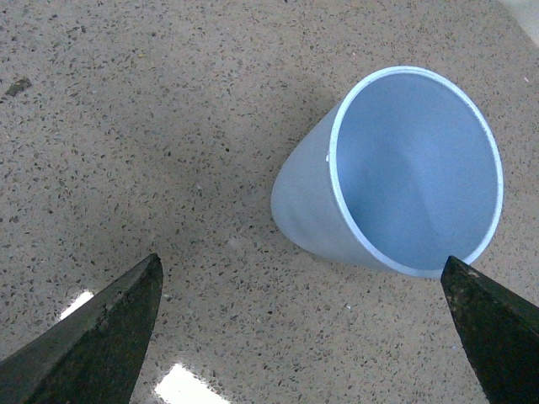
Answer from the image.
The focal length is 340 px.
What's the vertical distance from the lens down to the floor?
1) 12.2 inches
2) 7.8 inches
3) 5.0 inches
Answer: 2
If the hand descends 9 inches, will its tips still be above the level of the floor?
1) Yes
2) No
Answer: 2
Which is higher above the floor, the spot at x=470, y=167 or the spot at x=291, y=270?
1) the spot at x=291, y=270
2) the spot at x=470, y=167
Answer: 2
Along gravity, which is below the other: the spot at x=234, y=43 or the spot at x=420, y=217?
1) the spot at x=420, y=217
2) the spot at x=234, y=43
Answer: 2
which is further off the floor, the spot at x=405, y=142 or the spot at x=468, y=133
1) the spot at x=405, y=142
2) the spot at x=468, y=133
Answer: 2
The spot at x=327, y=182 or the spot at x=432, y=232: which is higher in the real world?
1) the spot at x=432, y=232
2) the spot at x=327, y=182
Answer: 2
